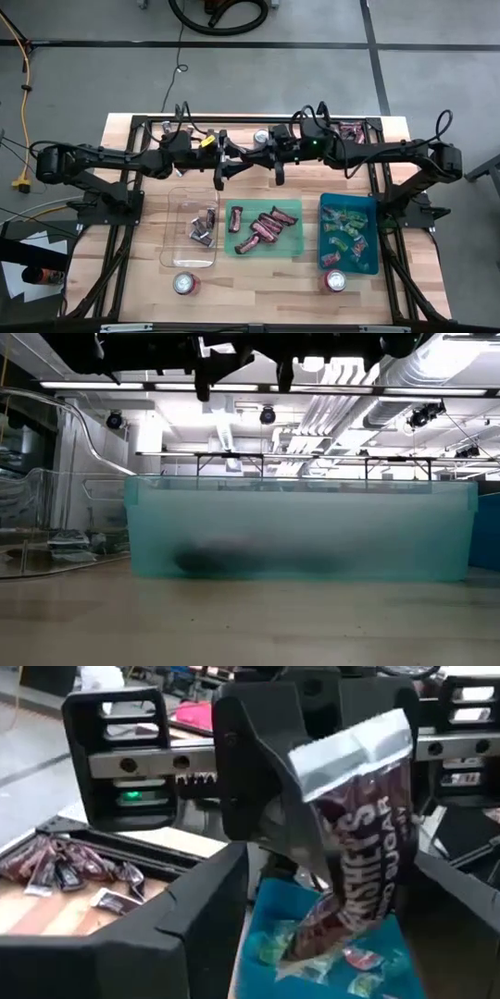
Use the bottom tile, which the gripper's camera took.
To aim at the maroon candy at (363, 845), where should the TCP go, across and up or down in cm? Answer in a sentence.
Relative to where the gripper currently aims, the maroon candy at (363, 845) lies 0.5 centimeters to the right and 1.9 centimeters up.
